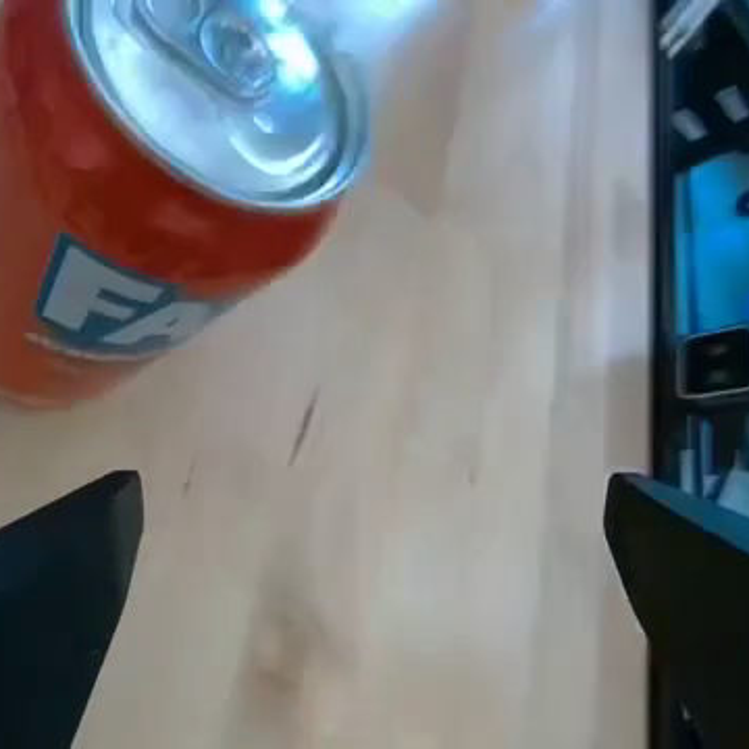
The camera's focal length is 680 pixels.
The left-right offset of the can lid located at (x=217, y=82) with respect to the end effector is 1.0 inches to the left.
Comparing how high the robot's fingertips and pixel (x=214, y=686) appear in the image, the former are higher.
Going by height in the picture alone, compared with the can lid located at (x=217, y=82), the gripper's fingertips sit lower.
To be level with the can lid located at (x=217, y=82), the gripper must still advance 0.6 inches.
